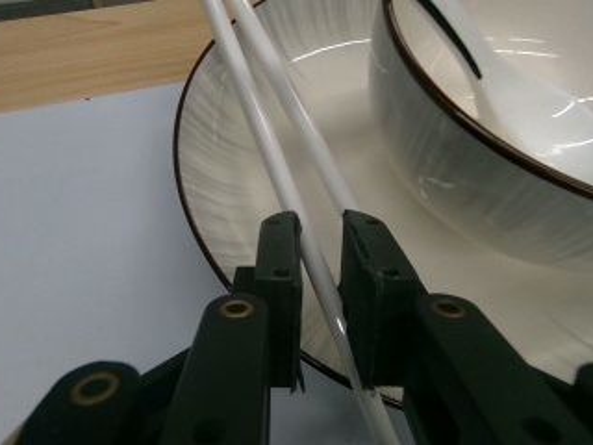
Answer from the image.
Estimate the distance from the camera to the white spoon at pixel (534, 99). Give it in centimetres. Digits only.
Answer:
13.1
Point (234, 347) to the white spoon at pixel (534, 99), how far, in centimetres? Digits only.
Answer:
12.5
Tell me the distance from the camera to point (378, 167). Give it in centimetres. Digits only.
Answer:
15.4
